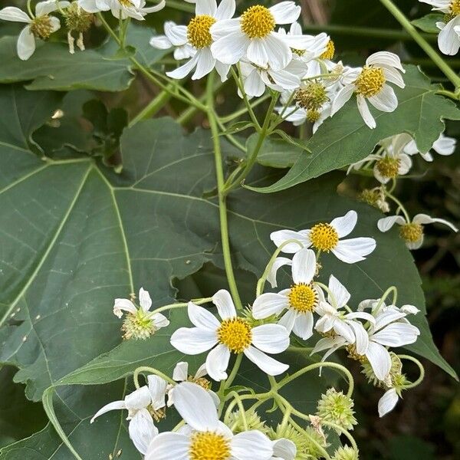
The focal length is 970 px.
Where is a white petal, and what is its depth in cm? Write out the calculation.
Location: (195, 406)
Edges: (179, 383), (213, 429)
Size in the image = √((213 - 179)² + (429 - 383)²) = 57 px
Physical size ≈ 2.0 cm
Distance from the camera = focal length × physical size / size in the image = 970 × 2.0 / 57 = 34.0 cm
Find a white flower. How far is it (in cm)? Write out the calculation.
Location: (231, 338)
Edges: (179, 329), (283, 350)
Size in the image = √((283 - 179)² + (350 - 329)²) = 106 px
Physical size ≈ 3.9 cm
Distance from the camera = focal length × physical size / size in the image = 970 × 3.9 / 106 = 35.7 cm
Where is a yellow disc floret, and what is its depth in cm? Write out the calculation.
Location: (234, 334)
Edges: (221, 323), (248, 346)
Size in the image = √((248 - 221)² + (346 - 323)²) = 35 px
Physical size ≈ 1.3 cm
Distance from the camera = focal length × physical size / size in the image = 970 × 1.3 / 35 = 36.0 cm
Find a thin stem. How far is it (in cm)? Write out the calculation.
Location: (220, 194)
Edges: (211, 72), (238, 309)
Size in the image = √((238 - 211)² + (309 - 72)²) = 239 px
Physical size ≈ 10.9 cm
Distance from the camera = focal length × physical size / size in the image = 970 × 10.9 / 239 = 44.2 cm
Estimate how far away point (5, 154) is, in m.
0.485
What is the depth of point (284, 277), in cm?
41.8
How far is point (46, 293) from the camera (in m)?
0.438
